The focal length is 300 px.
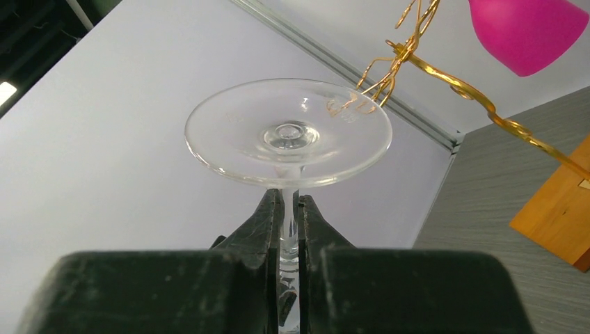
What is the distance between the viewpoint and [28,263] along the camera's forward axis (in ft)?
1.991

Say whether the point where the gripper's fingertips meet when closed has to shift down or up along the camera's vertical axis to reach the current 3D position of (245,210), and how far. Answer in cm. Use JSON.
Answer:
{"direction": "down", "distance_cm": 8.4}

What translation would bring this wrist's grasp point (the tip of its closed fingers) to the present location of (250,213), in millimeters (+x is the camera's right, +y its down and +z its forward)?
(-107, 90, 563)

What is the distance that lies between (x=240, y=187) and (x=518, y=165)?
22.49 inches

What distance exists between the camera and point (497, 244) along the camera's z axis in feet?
1.602

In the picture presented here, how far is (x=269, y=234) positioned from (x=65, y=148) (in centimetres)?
75.8

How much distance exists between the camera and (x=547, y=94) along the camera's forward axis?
0.577 meters

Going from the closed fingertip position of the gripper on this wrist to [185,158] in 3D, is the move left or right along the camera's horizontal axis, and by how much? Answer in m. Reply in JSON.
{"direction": "left", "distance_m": 0.259}

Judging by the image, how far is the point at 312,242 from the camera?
8.4 centimetres

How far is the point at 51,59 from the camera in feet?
6.427

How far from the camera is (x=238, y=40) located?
792 millimetres

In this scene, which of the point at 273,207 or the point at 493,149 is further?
the point at 493,149

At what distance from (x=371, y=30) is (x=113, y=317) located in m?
0.765

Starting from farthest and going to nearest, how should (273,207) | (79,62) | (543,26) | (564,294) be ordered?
(79,62) > (564,294) > (543,26) > (273,207)

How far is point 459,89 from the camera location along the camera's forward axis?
1.124ft

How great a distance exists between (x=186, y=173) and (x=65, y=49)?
2006mm

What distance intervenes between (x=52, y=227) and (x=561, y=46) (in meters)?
0.892

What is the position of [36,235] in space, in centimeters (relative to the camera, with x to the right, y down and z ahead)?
(-54.0, 14.0, 61.8)

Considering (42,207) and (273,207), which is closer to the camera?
(273,207)

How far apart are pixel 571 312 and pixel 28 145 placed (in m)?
0.967

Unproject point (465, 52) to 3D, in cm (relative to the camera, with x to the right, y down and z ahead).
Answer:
(34.5, -23.5, 60.7)

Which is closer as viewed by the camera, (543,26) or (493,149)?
(543,26)

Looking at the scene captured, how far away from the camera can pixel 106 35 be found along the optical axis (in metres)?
0.721

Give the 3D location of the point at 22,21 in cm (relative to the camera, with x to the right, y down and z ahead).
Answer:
(-158.3, -84.4, 172.6)

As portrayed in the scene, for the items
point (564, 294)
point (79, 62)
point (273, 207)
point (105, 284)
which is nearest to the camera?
point (105, 284)

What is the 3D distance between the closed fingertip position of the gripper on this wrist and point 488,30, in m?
0.333

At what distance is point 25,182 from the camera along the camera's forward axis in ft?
2.069
